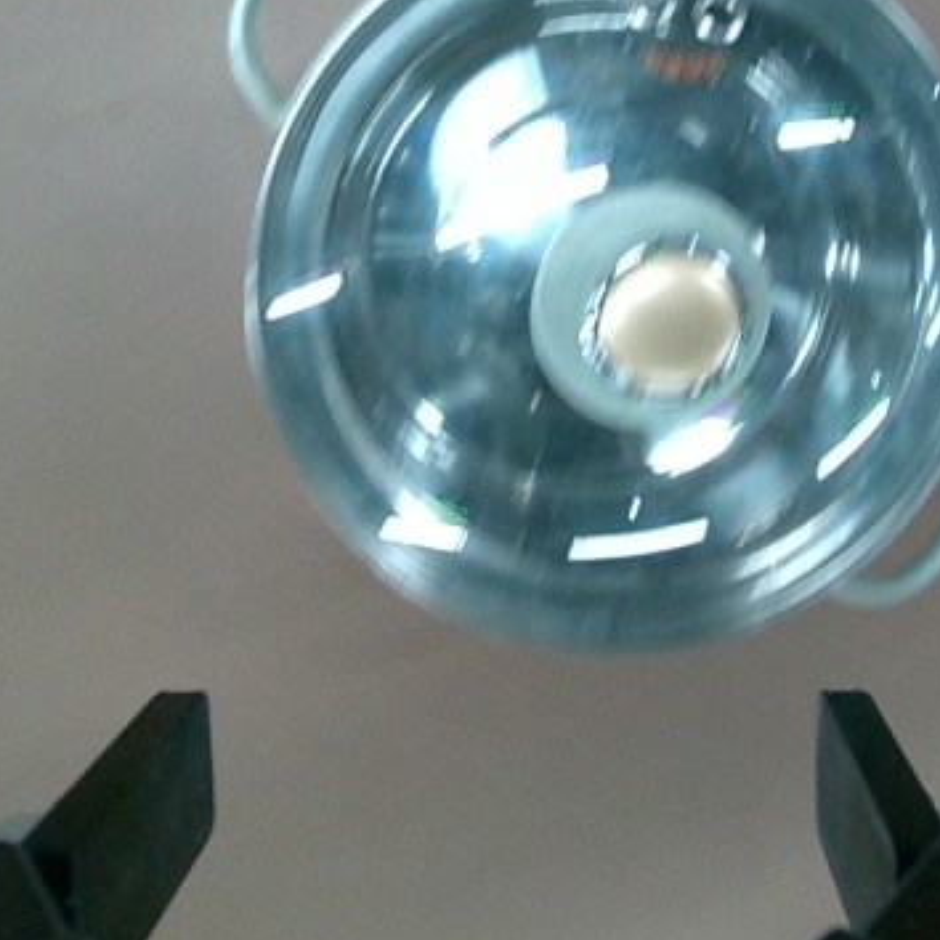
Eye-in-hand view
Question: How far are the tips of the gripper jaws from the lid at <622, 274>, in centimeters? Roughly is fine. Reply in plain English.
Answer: The straight-line distance between the gripper tips and the lid at <622, 274> is 14 centimeters.

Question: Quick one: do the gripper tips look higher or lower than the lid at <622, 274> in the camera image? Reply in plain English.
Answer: The gripper tips are lower in the camera image.

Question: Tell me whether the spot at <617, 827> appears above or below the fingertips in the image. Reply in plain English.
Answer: The spot at <617, 827> appears below the fingertips in the image.

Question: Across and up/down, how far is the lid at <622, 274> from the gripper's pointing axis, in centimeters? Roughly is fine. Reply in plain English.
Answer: In gripper coordinates, pointing the fingers straight at the lid at <622, 274> calls for a shift of 2 centimeters to the right and 7 centimeters up.

